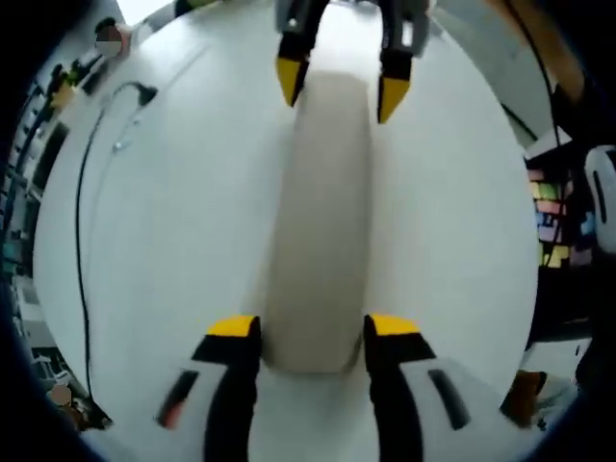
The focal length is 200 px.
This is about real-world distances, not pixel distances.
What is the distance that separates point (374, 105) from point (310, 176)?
0.126m

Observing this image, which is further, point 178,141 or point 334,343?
point 178,141

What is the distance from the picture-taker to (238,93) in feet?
0.566

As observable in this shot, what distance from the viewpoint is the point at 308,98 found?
137 mm

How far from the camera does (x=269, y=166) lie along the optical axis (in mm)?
151

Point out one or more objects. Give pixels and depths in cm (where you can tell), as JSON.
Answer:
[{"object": "black cable", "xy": [79, 192]}, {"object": "white round desk", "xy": [183, 212], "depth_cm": 14.0}, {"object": "cutlery case", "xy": [319, 227], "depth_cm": 11.1}]

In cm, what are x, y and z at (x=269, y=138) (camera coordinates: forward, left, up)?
(15.8, 3.8, 7.6)

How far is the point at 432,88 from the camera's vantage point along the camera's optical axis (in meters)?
0.191

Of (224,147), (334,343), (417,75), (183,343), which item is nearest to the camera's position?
(334,343)

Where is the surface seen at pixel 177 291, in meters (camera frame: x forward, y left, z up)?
(0.126, 0.107, -0.050)

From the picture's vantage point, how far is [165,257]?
13.1cm

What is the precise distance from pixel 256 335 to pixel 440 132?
24.4 cm

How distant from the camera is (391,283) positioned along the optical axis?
5.23 inches

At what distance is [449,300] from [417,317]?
34 mm

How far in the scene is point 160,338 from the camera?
0.375 ft

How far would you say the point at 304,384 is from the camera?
0.114 meters

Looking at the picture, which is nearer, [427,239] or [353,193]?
[353,193]

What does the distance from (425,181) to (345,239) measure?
0.102m
